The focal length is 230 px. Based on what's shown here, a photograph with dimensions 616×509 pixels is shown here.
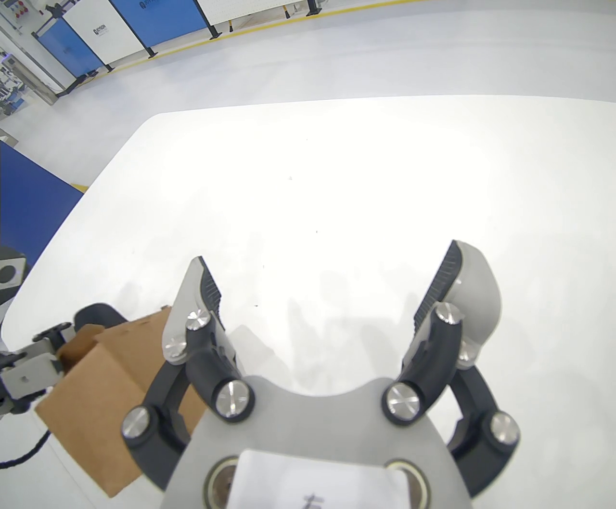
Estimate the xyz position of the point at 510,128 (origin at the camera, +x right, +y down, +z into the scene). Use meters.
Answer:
(0.250, -0.151, 0.285)

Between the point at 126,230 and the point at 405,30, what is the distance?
249.7cm

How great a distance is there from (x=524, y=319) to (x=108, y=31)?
6.08 meters

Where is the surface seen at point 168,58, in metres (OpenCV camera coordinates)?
(-2.262, -2.885, 3.283)

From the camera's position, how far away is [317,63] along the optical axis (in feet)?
6.29

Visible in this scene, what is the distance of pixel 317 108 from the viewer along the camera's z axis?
0.41 meters

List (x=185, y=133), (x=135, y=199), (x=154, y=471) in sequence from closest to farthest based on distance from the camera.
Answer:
(x=154, y=471) → (x=135, y=199) → (x=185, y=133)

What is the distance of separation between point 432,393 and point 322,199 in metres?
0.27

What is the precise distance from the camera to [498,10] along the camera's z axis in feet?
5.32

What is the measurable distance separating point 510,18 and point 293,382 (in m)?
2.69

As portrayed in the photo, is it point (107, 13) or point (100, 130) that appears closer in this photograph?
point (100, 130)

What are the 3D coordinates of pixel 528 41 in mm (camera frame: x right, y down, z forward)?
(1399, -1353, 1373)

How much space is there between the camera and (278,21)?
2.70 meters

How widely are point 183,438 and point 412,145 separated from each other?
1.181 ft

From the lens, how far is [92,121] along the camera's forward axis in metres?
2.93

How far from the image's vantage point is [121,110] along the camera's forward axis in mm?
2765

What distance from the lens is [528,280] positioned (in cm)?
20.5

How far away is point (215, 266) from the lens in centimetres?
30.4

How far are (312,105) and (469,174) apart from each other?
0.961 feet

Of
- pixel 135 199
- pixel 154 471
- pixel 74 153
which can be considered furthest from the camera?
pixel 74 153

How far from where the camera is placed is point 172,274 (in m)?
0.32

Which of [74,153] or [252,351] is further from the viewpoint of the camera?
[74,153]
